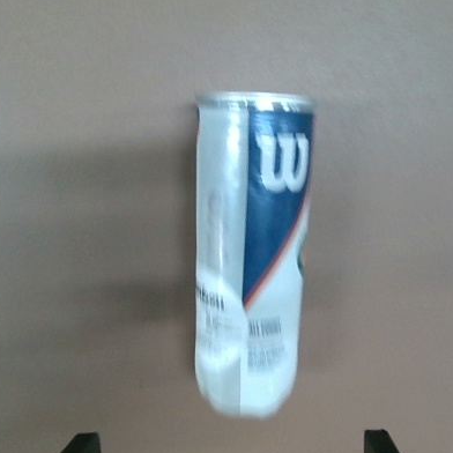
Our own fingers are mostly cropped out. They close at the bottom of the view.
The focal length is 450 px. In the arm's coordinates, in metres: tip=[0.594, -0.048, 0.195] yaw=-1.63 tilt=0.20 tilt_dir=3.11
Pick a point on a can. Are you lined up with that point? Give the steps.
Can: at (251, 252)
Going straight down, the gripper lands at: (241, 316)
Gap right in the picture ~ 0.007 m
Gap up in the picture ~ 0.039 m
Picture right, in the arm's axes = (cos(yaw), sin(yaw)) = (cos(-1.63), sin(-1.63)) = (-0.059, -0.998)
Picture up, in the arm's axes = (-sin(yaw), cos(yaw)) = (0.998, -0.059)
Move = gap right * picture right + gap up * picture up = 0.007 * (-0.059, -0.998) + 0.039 * (0.998, -0.059) = (0.039, -0.009) m
Goal = tip + move = (0.594, -0.048) + (0.039, -0.009) = (0.633, -0.057) m
Distance to move = sqrt(0.039**2 + (-0.009)**2) = 0.040 m
Lined up (within 0.02 m)? 0.040 >= 0.02, so no
